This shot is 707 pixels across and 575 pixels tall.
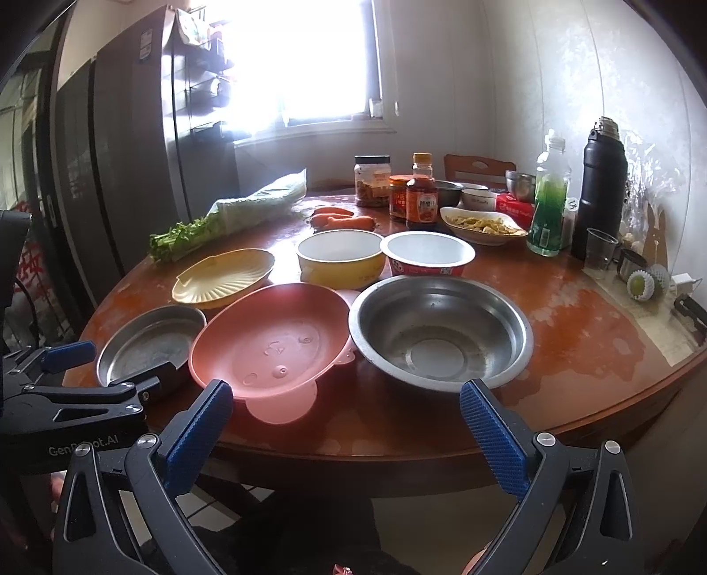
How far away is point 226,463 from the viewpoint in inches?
6.56

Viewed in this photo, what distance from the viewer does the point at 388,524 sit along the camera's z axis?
2.022ft

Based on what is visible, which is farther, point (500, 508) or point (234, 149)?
point (234, 149)

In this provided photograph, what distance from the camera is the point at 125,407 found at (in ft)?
0.27

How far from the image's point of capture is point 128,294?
0.35 meters

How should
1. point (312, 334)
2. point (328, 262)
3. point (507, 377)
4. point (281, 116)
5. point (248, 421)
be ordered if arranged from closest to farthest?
point (507, 377) < point (248, 421) < point (312, 334) < point (328, 262) < point (281, 116)

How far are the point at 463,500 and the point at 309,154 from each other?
173.0 centimetres

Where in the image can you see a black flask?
(603,181)

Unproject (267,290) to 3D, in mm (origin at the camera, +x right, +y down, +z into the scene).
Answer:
(-86, -13, 279)

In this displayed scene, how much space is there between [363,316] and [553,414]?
0.18 metres

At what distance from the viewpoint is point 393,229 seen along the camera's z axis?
517 mm

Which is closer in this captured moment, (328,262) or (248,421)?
(248,421)

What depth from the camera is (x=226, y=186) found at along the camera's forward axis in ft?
4.11

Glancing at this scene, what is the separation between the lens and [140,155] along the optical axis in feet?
2.36

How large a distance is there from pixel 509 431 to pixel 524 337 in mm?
133

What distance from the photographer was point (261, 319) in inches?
10.43

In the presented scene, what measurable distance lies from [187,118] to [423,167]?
40.58 inches

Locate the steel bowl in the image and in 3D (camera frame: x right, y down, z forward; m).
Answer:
[442, 331], at (0.088, 0.028, 0.246)

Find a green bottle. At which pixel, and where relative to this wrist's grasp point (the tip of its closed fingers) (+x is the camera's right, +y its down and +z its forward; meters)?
(550,199), offset (0.344, -0.213, 0.219)

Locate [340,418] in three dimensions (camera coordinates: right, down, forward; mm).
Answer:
(-6, 81, 180)
